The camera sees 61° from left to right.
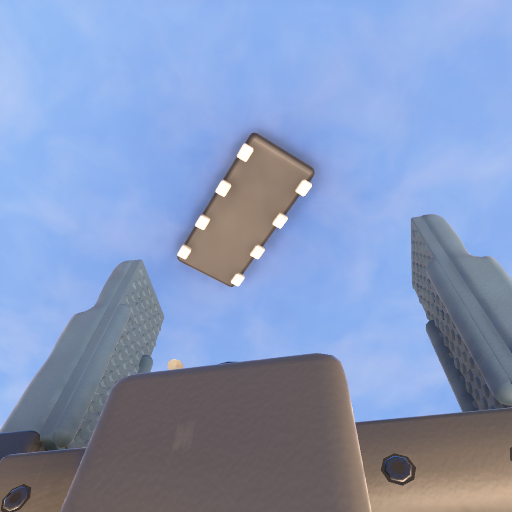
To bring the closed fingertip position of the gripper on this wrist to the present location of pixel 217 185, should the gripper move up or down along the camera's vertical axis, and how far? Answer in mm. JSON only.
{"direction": "up", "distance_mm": 45}

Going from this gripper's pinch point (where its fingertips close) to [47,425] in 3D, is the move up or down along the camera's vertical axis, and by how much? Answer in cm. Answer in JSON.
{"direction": "down", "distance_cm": 3.3}

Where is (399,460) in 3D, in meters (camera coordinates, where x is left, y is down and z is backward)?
(-0.021, 0.030, -0.063)

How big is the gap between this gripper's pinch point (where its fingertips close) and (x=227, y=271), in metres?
0.105

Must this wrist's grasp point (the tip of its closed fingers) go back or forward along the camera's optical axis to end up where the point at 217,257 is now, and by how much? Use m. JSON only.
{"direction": "forward", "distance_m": 0.097}

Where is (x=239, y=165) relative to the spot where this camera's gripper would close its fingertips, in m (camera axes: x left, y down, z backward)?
(0.016, -0.053, -0.066)

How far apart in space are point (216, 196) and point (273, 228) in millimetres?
37

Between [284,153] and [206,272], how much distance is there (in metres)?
0.086

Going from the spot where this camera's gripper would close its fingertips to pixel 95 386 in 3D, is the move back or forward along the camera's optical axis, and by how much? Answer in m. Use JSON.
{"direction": "back", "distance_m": 0.049}

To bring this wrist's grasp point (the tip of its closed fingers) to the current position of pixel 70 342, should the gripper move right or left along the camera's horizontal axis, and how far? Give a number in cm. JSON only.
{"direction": "left", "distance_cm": 6.0}

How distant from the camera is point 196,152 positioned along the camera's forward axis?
0.230 meters

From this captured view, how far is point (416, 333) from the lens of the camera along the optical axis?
0.950 ft

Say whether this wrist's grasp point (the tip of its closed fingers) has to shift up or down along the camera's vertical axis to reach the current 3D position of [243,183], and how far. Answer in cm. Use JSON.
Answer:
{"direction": "up", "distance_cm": 4.4}

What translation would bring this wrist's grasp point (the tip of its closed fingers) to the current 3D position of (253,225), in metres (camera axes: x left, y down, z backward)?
(0.009, -0.023, -0.085)

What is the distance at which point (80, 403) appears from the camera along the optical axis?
10.2cm

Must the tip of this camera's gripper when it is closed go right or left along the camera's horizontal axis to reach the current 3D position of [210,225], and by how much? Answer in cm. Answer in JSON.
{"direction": "left", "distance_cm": 3.4}

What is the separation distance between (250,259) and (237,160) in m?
0.061

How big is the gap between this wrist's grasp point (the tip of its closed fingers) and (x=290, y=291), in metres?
0.120

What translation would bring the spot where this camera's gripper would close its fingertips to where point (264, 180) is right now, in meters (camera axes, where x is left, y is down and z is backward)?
(0.003, -0.046, -0.070)

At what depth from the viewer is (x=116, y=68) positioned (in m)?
0.209
